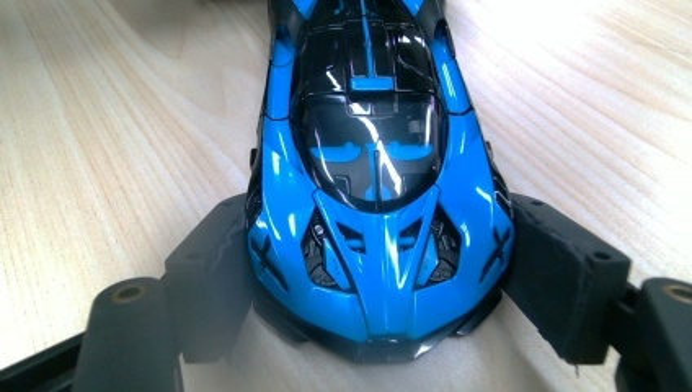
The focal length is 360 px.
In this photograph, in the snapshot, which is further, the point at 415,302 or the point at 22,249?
the point at 22,249

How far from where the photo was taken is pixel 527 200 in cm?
8.6

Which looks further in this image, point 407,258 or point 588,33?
point 588,33

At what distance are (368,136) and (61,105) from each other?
0.133 m

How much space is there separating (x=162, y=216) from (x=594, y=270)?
0.379 ft

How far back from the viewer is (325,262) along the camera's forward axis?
0.074m

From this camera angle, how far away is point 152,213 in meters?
0.115

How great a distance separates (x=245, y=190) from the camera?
0.389 feet

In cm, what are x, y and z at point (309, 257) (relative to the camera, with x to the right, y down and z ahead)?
(-0.8, 1.3, 7.5)

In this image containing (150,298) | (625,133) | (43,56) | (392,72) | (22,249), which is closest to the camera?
(150,298)

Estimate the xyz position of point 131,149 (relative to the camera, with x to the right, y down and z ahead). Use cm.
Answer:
(-7.8, -1.7, 12.8)

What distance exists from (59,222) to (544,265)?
0.139 metres

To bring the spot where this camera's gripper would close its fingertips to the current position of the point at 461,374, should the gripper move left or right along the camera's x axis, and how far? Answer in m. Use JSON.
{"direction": "right", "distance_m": 0.021}

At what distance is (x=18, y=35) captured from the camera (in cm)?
16.3

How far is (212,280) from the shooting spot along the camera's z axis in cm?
6.6

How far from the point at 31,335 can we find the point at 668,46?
0.834 ft

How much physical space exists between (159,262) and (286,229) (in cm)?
5.5

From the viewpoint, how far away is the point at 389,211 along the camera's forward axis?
0.252 feet

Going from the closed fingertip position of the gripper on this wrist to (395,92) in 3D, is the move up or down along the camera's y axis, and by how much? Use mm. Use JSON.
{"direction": "up", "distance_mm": 31}

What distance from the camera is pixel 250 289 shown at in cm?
8.3

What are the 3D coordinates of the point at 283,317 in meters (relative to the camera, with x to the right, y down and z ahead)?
(-0.013, 0.026, 0.076)

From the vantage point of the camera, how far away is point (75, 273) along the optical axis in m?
0.105

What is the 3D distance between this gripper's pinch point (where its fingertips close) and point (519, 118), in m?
0.071

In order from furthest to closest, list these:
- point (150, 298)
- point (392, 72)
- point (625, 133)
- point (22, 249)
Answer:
point (625, 133) → point (22, 249) → point (392, 72) → point (150, 298)

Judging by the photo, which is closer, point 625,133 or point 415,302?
point 415,302

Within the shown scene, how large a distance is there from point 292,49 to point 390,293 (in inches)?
2.77

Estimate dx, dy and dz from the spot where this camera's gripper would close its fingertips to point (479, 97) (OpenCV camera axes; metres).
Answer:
(0.044, -0.045, 0.027)
